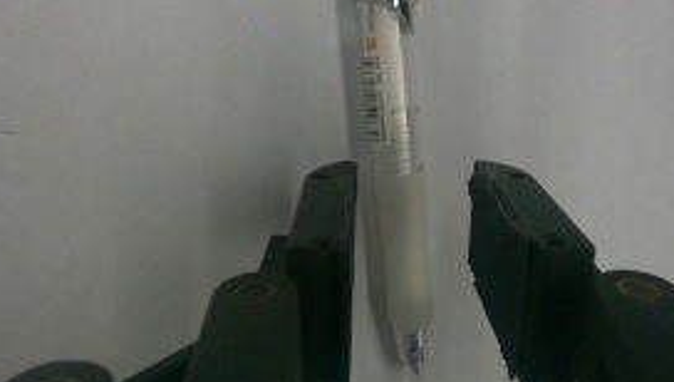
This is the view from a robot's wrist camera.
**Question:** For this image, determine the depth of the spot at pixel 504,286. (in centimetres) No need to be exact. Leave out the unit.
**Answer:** 8

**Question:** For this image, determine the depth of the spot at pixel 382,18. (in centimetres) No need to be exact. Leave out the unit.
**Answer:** 12

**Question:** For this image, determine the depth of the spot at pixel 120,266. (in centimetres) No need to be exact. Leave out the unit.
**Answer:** 11

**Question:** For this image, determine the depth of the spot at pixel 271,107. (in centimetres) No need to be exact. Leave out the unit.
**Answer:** 12

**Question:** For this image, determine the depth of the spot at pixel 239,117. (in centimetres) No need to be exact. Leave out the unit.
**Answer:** 12

